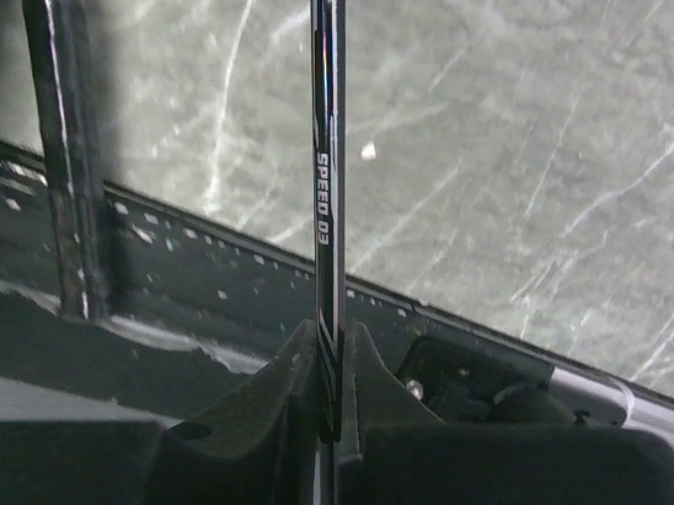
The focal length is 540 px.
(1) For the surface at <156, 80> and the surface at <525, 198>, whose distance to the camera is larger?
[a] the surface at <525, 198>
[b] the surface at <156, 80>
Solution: a
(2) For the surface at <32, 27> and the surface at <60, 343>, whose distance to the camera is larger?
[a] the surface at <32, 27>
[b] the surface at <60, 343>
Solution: b
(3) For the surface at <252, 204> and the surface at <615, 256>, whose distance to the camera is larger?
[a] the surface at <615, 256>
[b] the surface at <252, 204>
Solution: a
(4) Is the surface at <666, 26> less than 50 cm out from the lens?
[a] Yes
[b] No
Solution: a
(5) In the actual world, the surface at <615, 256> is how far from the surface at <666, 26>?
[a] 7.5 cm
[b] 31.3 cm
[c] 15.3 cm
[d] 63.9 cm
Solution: c
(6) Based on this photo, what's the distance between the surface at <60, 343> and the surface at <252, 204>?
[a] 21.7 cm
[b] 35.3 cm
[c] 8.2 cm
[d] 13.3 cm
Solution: d
